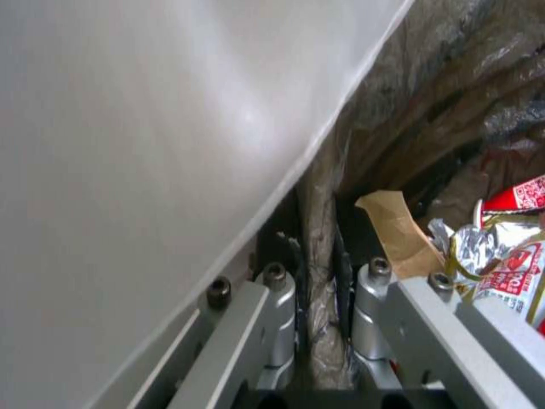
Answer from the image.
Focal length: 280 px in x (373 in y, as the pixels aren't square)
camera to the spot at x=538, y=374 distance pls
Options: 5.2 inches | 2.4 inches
2.4 inches
